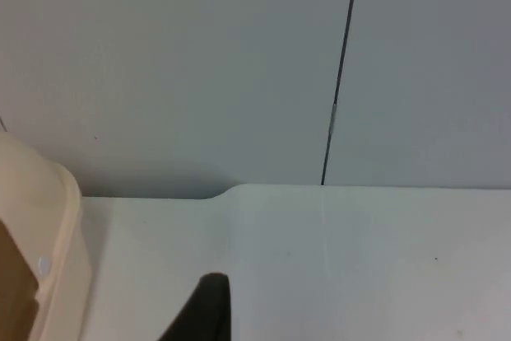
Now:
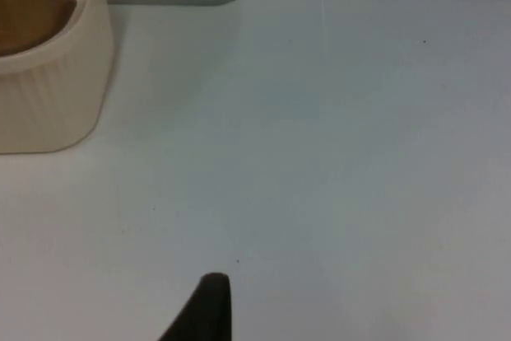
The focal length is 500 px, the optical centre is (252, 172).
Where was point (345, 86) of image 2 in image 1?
[347, 330]
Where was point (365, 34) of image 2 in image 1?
[370, 244]
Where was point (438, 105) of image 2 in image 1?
out of view
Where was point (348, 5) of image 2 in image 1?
[351, 198]
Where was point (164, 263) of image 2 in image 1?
out of view
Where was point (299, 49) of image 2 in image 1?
[296, 266]
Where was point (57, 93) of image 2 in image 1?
out of view
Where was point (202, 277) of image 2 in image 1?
on the gripper
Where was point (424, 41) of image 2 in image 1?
[435, 258]
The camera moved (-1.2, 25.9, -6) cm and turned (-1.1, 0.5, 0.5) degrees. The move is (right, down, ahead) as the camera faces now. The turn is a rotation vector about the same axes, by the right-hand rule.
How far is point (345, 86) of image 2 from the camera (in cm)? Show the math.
Same point in image 1: (347, 330)
Lens distortion: small
With the camera's turn undone = (347, 330) rotated by (1.1, -0.5, -0.5) degrees = (343, 318)
Parallax in y = 318 - 86 = 232 px
Pixels from centre = 318 - 172 = 146 px
Depth = (focal length * move down - pixels from centre * move ahead) / parallax = (500 * 25.9 - 146 * (-6)) / 232 = (12950 - (-876)) / 232 = 13826 / 232 = 59.6 cm
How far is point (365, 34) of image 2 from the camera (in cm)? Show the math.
Same point in image 1: (370, 244)
Lens distortion: small
With the camera's turn undone = (370, 244) rotated by (1.1, -0.5, -0.5) degrees = (366, 233)
Parallax in y = 233 - 34 = 199 px
Pixels from centre = 233 - 172 = 61 px
Depth = (focal length * move down - pixels from centre * move ahead) / parallax = (500 * 25.9 - 61 * (-6)) / 199 = (12950 - (-366)) / 199 = 13316 / 199 = 66.9 cm
